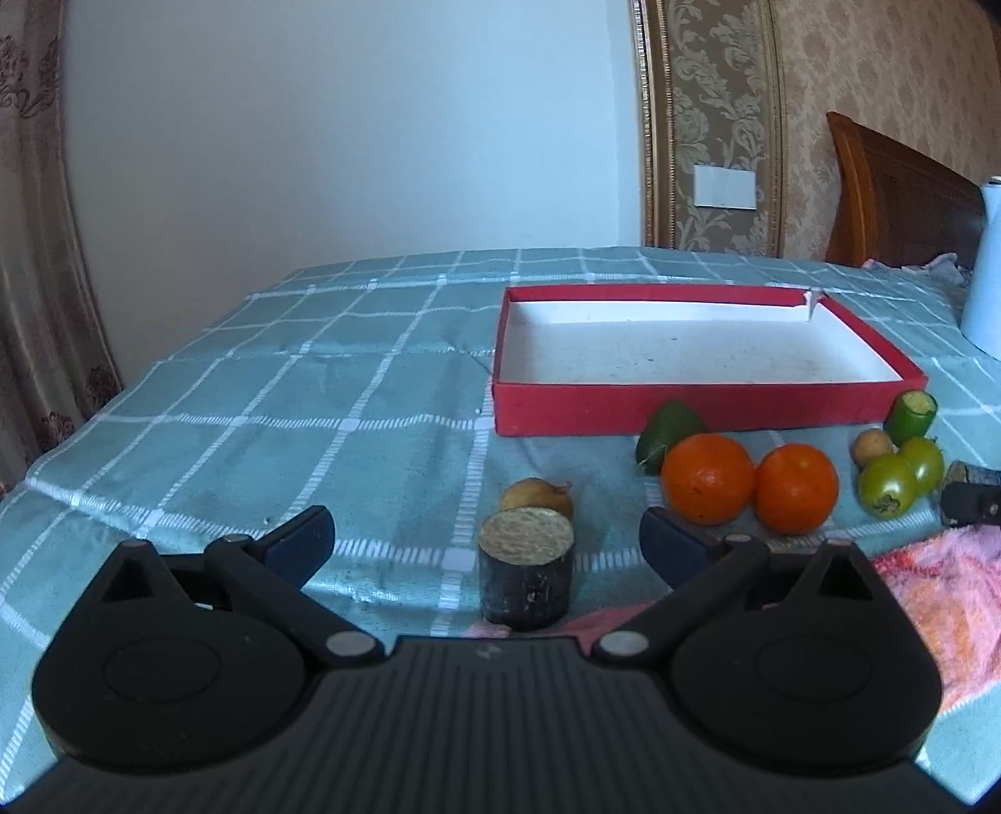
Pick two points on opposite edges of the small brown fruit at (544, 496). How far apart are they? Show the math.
True size ≈ 3.1 cm
Edge pixels: (503, 491), (573, 501)
Size in pixels = √((573 − 503)² + (501 − 491)²) = 71 px
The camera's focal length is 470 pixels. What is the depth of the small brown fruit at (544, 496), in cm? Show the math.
Distance = focal length × true size / size in pixels = 470 × 3.1 / 71 = 20.5 cm
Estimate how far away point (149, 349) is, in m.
0.87
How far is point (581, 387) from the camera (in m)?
0.24
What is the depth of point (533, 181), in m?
0.87
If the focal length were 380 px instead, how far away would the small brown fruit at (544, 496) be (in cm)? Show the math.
Distance = focal length × true size / size in pixels = 380 × 3.1 / 71 = 16.6 cm
